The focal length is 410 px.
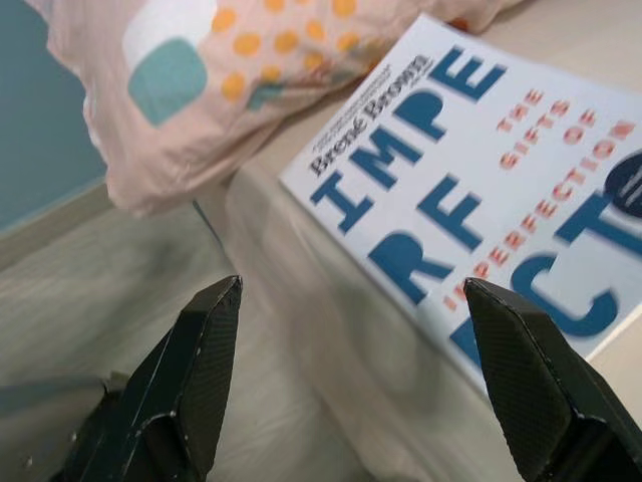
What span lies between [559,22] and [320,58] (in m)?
0.181

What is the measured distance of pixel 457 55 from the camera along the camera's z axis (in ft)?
0.804

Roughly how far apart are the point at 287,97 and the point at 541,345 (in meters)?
0.234

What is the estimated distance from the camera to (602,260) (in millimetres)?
167

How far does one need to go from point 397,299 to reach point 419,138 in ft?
0.322

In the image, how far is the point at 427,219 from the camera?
0.202 meters

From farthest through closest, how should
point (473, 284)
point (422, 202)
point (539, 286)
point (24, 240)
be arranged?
1. point (24, 240)
2. point (422, 202)
3. point (539, 286)
4. point (473, 284)

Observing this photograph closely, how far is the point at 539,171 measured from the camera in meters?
0.197

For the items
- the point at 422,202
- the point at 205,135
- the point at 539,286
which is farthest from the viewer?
the point at 205,135

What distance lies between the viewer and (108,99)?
0.257 m

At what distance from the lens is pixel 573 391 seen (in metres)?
0.069

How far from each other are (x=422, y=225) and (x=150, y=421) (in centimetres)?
16.1

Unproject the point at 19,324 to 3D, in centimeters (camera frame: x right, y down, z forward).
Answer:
(-56.4, 15.9, 76.6)

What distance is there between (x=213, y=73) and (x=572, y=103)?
0.195 m

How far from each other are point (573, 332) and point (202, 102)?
0.729ft

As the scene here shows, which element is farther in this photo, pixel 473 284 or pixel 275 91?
pixel 275 91

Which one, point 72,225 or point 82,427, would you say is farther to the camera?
point 72,225

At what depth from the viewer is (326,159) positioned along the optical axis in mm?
255

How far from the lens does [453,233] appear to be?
0.194 meters

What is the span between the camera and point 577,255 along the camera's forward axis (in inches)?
6.75

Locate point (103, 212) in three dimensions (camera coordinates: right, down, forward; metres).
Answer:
(-0.457, -0.056, 0.859)

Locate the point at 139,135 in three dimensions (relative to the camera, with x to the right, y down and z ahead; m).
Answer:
(-0.108, -0.062, 0.244)

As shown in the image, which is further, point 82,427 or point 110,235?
point 110,235
